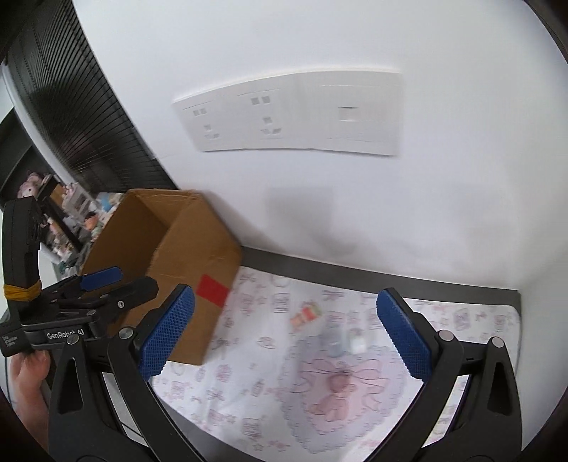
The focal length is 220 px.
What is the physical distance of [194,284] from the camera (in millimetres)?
347

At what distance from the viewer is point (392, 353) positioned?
0.34 metres

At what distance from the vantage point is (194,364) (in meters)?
0.35

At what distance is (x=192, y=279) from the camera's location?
342 mm

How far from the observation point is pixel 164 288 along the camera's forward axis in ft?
0.93

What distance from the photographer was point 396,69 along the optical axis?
119 millimetres
